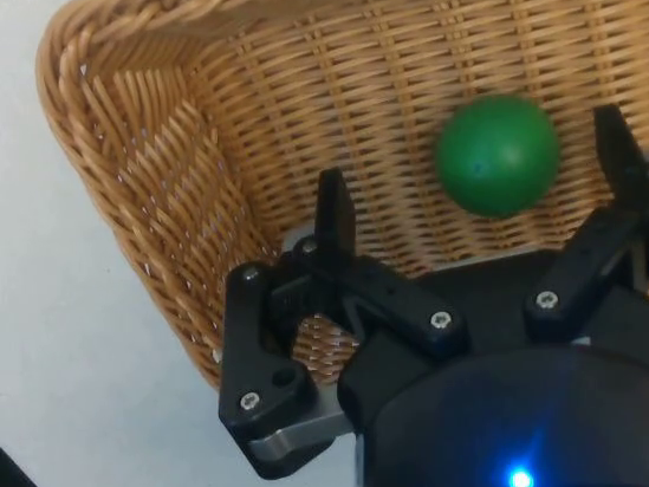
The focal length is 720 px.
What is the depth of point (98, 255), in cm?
35.4
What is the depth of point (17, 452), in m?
0.46
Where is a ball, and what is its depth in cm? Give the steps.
Position in the image: (498, 149)
Endpoints: (435, 156), (558, 156)
Size in the image = 558 - 435 = 123 px
Actual size ≈ 4.5 cm
Depth = focal length × actual size / size in the image = 720 × 4.5 / 123 = 26.3 cm
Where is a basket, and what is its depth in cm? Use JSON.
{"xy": [203, 86], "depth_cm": 28.0}
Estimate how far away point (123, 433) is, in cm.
43.8
